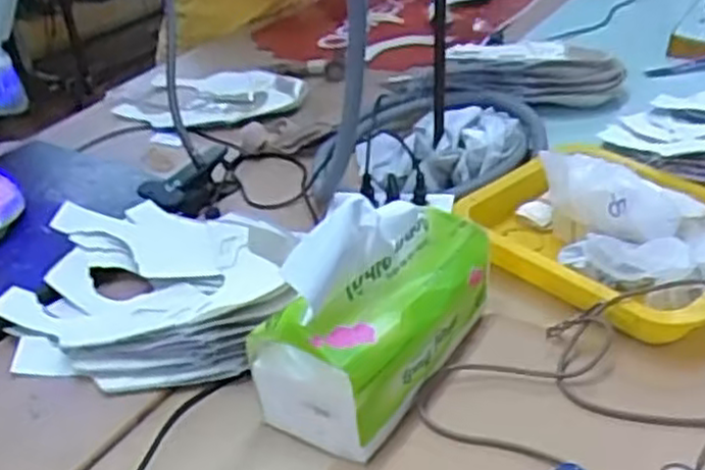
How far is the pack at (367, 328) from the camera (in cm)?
56.2
